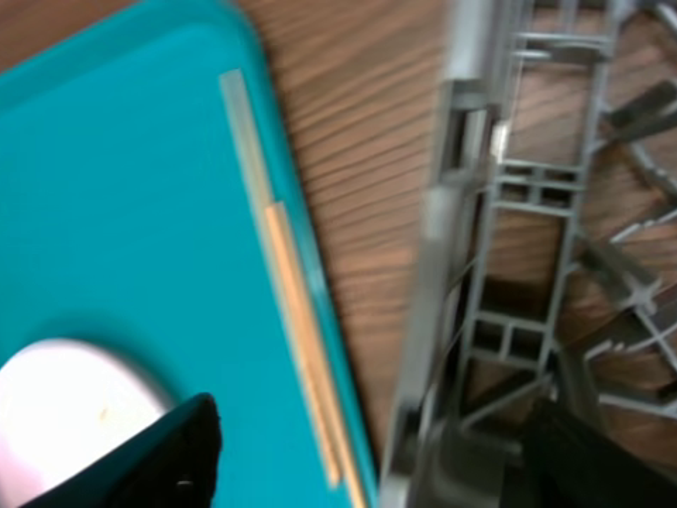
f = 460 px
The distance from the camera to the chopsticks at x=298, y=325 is 261 millimetres.
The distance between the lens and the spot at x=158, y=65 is 276 millimetres.
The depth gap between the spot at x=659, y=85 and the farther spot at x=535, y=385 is 37 millimetres.
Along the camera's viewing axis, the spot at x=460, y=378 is 225 millimetres out.
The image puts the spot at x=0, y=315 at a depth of 363 millimetres.
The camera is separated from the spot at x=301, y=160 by 253 millimetres.
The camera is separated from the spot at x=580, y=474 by 68 millimetres.
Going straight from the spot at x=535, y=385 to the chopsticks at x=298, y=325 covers 129 millimetres.
